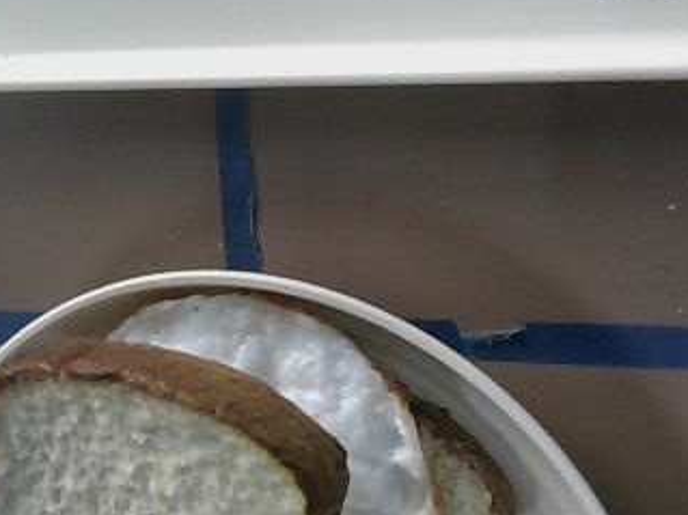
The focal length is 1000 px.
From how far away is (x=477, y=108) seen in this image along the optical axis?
22.7 centimetres

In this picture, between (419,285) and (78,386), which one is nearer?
(78,386)

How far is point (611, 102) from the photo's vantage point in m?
0.218

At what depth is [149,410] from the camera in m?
0.210

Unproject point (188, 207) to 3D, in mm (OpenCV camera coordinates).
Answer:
(-40, -13, 257)

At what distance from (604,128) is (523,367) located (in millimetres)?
58

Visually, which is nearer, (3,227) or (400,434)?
(400,434)

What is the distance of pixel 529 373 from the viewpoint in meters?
0.235

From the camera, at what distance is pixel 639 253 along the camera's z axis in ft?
0.727

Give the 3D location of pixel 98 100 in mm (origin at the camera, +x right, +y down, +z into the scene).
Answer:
(-64, -41, 260)

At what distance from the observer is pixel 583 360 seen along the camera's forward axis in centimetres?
23.0

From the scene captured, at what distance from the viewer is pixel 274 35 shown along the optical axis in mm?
238

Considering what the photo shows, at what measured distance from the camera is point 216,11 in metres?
0.241

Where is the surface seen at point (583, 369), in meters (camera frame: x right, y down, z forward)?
(0.055, 0.026, 0.231)

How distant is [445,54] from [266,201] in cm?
5.8

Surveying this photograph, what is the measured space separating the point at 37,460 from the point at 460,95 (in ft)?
0.419

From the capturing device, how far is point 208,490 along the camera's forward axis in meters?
0.211

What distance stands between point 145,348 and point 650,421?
114 mm

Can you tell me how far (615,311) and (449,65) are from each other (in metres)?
0.066

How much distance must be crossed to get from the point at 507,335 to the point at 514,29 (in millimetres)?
70

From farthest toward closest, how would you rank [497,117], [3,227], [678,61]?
1. [3,227]
2. [497,117]
3. [678,61]

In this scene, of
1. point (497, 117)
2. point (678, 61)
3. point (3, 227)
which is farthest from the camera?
point (3, 227)

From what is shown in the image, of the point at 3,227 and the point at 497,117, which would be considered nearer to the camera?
the point at 497,117
